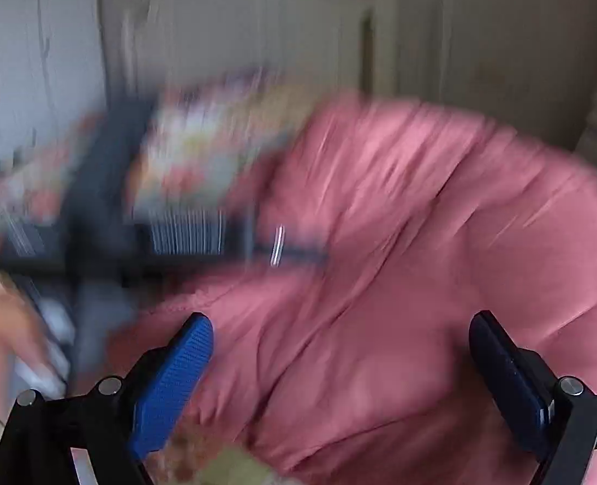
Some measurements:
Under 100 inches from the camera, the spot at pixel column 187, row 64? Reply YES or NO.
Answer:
YES.
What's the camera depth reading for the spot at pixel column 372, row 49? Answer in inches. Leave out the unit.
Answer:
36.8
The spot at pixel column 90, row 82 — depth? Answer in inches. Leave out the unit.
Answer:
71.2
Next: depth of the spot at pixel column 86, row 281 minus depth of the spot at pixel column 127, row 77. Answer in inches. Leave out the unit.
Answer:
-58.5
